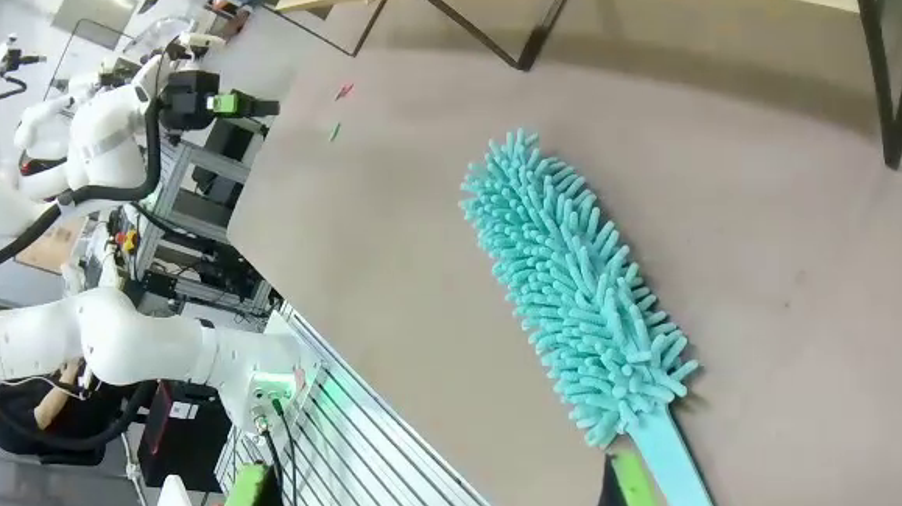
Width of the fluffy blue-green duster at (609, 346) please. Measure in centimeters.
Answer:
10.5 centimeters
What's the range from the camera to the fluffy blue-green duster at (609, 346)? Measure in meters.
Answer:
0.399 meters
